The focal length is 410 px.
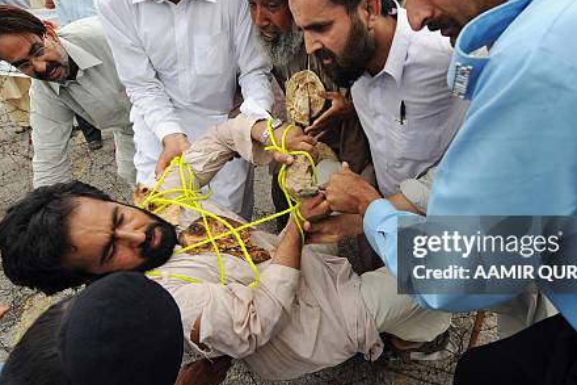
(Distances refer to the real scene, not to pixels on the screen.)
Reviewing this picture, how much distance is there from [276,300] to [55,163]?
2.29 metres

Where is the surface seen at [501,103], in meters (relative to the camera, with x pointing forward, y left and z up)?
(0.71, -0.39, 0.16)

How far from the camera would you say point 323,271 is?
2.03m

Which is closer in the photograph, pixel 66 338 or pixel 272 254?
pixel 66 338

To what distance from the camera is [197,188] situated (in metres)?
2.24

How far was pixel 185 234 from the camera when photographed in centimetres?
211

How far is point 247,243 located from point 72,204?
80 cm

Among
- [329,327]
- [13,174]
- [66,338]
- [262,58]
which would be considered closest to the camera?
[66,338]

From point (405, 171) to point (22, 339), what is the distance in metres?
1.72

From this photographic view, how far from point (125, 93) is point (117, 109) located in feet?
0.47

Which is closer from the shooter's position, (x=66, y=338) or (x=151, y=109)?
(x=66, y=338)

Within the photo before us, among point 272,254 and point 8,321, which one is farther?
point 8,321

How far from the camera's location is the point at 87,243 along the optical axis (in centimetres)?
181

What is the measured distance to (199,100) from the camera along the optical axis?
2.86m

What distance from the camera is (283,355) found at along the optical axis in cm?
186

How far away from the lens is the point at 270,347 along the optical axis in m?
1.87

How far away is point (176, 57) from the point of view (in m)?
2.72

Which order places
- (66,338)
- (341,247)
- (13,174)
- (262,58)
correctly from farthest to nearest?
(13,174) → (341,247) → (262,58) → (66,338)

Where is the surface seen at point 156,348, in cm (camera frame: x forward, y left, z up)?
(122, 36, -43)

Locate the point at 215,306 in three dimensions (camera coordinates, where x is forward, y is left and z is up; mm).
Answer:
(1619, 269, -428)

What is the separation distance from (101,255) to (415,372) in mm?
1708

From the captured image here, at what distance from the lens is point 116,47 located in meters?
2.74

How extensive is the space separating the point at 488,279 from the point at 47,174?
3123 mm
